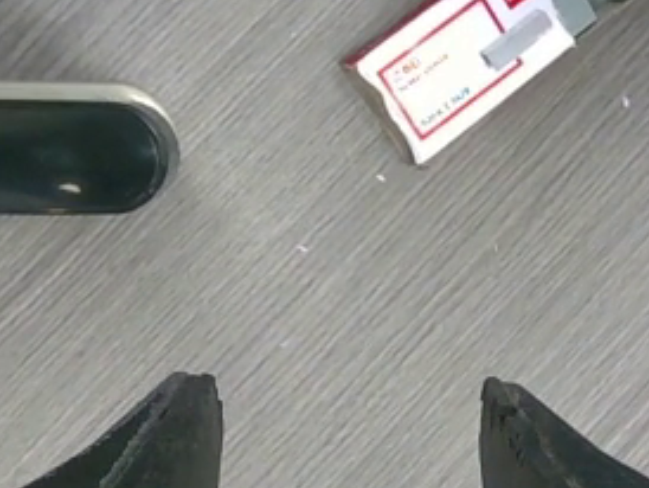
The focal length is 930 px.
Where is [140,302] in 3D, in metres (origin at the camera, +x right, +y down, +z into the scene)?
(-0.057, 0.018, 0.293)

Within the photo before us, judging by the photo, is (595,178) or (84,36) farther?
(595,178)

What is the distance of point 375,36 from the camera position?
299 millimetres

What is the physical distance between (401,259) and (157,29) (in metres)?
0.107

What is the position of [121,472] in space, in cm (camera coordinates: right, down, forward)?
(-2.2, 2.5, 10.1)

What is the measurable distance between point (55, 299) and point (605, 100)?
0.644 ft

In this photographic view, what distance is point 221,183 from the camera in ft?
0.963

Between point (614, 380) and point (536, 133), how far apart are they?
3.96 inches

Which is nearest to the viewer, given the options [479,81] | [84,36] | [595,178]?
[84,36]

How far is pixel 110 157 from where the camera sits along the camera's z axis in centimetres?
22.4

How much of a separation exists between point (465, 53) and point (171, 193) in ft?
0.334

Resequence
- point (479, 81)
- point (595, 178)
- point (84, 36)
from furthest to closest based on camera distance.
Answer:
1. point (595, 178)
2. point (479, 81)
3. point (84, 36)

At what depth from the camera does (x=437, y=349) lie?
0.324 meters

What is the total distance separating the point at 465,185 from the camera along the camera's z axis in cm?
31.6

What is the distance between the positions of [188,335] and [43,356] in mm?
44

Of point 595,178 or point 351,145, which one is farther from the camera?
point 595,178

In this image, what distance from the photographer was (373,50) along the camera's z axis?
0.288 meters

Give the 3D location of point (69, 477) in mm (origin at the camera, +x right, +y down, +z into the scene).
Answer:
(-27, 25, 100)

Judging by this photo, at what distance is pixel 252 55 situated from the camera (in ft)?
0.949

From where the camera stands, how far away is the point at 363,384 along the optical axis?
1.045ft

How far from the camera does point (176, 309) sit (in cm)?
29.6

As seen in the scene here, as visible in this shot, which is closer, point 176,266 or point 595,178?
point 176,266

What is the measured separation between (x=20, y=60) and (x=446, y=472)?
0.198 meters
